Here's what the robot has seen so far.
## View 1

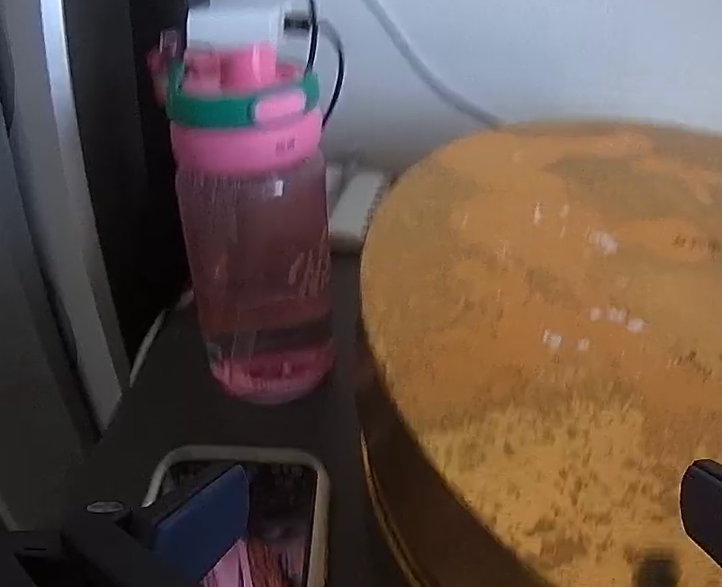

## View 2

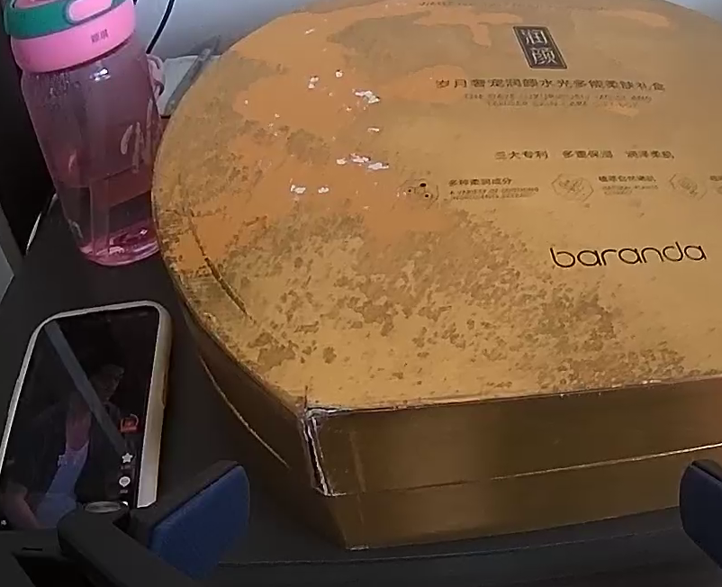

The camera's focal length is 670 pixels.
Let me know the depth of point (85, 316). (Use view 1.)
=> 44.5 cm
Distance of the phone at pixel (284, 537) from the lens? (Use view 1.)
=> 25.9 cm
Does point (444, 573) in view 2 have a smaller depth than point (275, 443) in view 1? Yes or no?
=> Yes
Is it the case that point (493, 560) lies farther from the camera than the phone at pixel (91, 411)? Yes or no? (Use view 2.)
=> No
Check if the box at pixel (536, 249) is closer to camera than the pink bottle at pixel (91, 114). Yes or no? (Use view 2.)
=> Yes
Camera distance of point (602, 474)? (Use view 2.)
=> 21.8 cm
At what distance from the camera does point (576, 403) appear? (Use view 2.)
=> 18.8 cm
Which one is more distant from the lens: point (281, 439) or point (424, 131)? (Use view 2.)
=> Point (424, 131)
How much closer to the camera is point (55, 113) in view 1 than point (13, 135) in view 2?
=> 9.9 cm
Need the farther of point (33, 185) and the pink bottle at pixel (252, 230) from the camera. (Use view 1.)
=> Point (33, 185)
